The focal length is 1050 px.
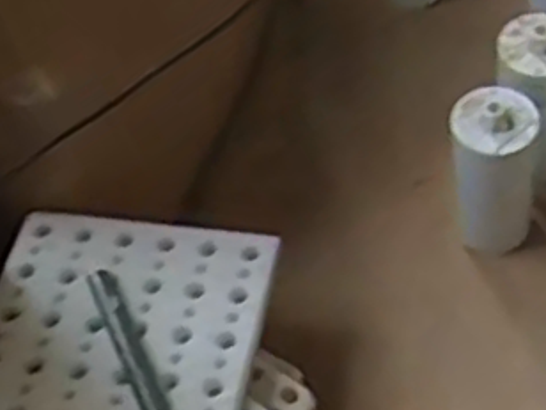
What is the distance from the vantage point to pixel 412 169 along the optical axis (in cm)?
195.3

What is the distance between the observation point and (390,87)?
189.3cm

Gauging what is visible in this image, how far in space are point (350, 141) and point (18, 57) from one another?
2.475 feet

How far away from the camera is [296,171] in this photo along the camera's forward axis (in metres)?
1.823

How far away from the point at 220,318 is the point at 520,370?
0.478m

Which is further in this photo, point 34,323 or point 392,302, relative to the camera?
point 392,302

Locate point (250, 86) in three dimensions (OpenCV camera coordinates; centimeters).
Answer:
(-3.5, -20.1, 182.3)

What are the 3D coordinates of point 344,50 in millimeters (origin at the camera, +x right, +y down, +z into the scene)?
(130, -276, 1900)

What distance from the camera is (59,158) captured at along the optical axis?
1501 mm

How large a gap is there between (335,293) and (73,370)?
21.87 inches

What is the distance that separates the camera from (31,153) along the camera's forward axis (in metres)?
1.459

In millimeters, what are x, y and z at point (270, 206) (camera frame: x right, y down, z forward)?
(-3, 4, 1819)

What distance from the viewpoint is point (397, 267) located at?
5.570ft

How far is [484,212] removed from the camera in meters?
1.533

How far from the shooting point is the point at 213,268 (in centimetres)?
141.9

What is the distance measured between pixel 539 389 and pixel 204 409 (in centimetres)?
52.3

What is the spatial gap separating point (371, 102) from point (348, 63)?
3.20 inches

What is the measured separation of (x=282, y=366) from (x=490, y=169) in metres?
0.406

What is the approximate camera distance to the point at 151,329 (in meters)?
1.382

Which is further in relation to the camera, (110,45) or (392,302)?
(392,302)
